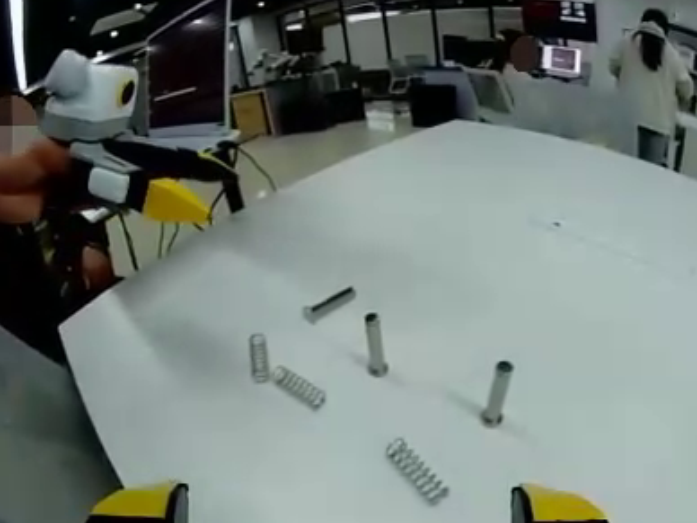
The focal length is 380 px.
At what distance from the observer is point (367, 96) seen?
516.8 centimetres

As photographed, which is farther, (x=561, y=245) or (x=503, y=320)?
(x=561, y=245)

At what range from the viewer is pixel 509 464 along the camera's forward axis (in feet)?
0.712

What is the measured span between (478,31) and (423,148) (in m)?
5.558

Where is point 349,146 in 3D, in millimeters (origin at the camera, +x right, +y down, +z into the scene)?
(14, -1232, 3937)

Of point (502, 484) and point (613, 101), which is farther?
point (613, 101)

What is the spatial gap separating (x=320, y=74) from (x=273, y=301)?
17.018ft

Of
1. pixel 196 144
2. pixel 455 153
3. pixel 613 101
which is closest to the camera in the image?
pixel 196 144

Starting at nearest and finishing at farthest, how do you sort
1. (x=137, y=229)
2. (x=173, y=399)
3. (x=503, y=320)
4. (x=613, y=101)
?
(x=173, y=399) < (x=503, y=320) < (x=613, y=101) < (x=137, y=229)

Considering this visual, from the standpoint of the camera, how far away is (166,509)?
65mm

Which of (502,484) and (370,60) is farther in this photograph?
(370,60)

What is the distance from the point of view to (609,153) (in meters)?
0.819

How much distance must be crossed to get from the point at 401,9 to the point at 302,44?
63.34 inches

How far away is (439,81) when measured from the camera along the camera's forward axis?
4293 mm

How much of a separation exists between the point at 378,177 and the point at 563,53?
2.981 metres

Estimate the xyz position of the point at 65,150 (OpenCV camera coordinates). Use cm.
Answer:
(-22.0, -10.0, 23.3)

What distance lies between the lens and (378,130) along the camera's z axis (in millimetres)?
4475

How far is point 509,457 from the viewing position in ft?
0.726

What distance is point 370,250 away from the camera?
48.5cm

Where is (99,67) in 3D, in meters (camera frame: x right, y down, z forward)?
(-0.191, -0.165, 0.227)

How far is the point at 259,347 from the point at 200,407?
0.081 metres

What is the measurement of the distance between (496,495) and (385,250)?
0.328 metres

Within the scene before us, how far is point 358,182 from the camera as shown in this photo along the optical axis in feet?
2.349
